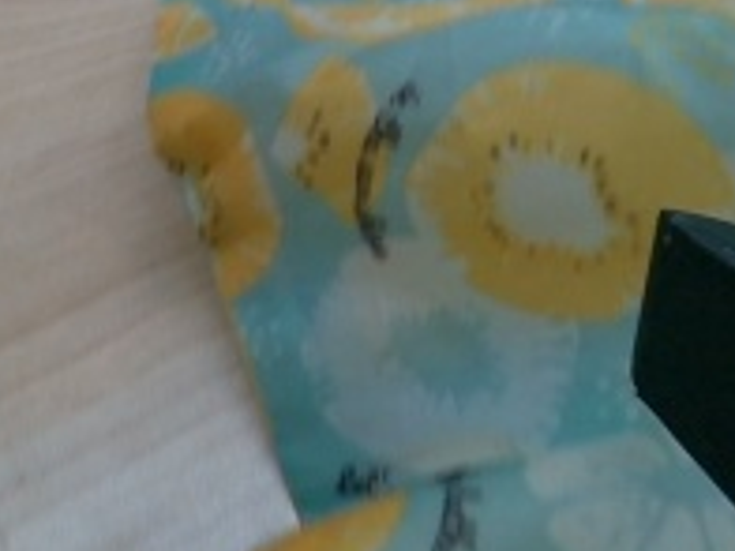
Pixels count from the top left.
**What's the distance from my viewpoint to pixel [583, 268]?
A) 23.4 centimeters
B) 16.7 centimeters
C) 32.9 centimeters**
B

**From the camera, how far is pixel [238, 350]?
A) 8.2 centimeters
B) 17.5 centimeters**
B

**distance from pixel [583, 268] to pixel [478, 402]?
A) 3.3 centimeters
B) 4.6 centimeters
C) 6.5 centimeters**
A

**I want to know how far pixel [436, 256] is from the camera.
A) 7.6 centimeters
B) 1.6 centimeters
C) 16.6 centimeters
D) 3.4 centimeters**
C

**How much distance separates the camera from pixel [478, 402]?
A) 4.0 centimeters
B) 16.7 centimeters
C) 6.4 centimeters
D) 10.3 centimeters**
B

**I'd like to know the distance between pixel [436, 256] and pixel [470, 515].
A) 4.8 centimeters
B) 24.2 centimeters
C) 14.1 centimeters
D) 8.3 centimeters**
A

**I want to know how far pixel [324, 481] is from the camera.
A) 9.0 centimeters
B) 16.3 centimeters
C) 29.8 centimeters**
B

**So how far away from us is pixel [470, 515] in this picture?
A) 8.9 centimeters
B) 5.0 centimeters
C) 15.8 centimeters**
C

